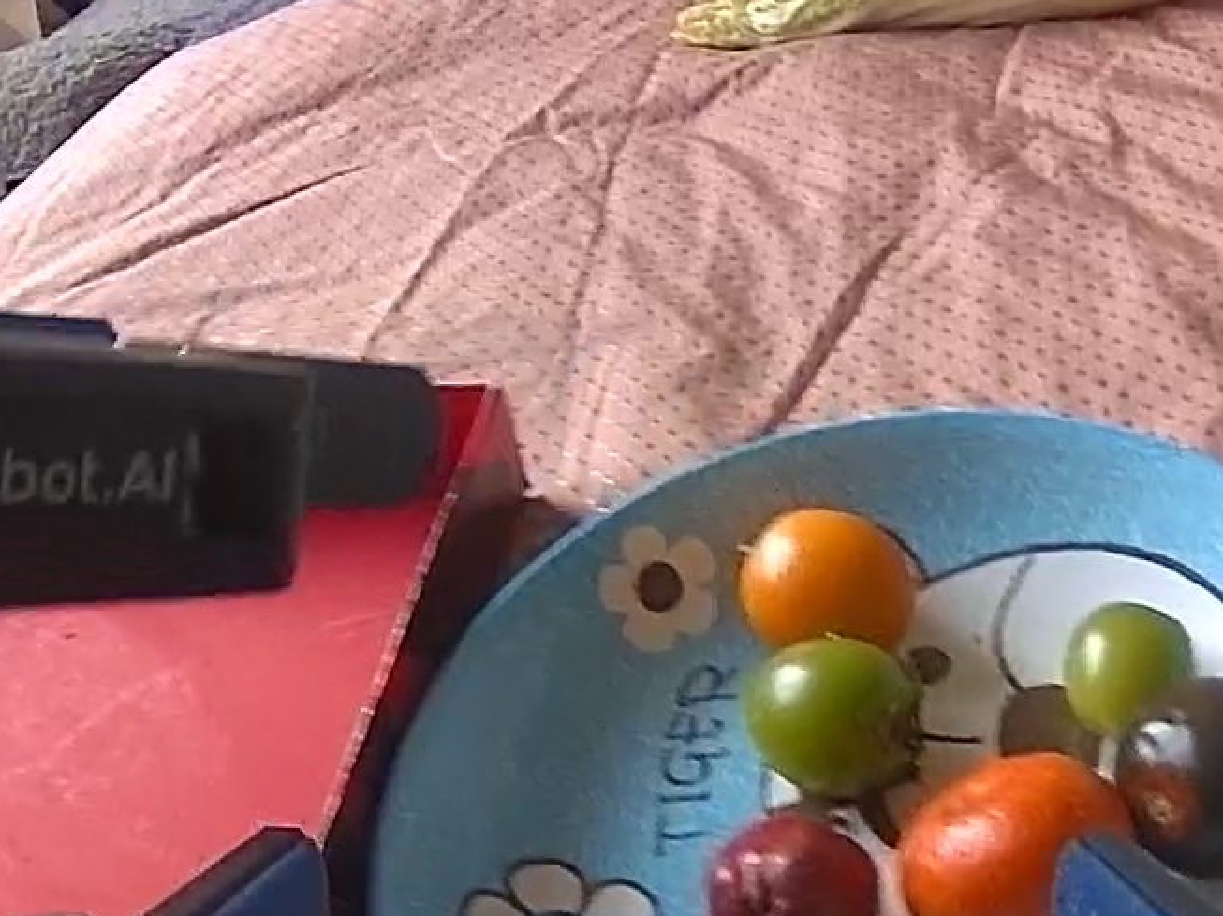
Query: Estimate the green fruit at (836, 725)'s real width, not how big it looks in the image.
Result: 3.4 centimeters
Query: Along the viewing direction, how far away is the green fruit at (836, 725)?
Result: 26.5 centimeters
Query: Please tell me the depth of the orange fruit at (991, 836) as seen from the camera.
Result: 22.8 centimeters
